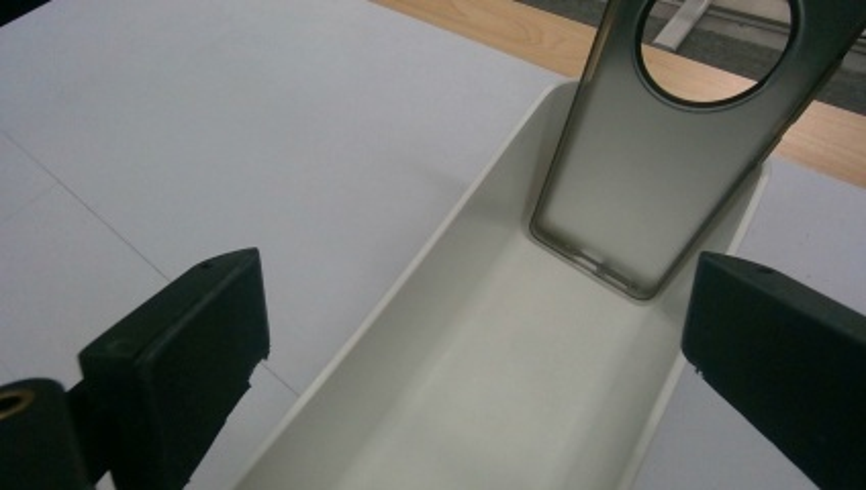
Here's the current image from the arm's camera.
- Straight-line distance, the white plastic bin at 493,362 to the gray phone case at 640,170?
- 12.1 centimetres
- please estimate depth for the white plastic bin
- 23.5 centimetres
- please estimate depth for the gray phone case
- 20.9 centimetres
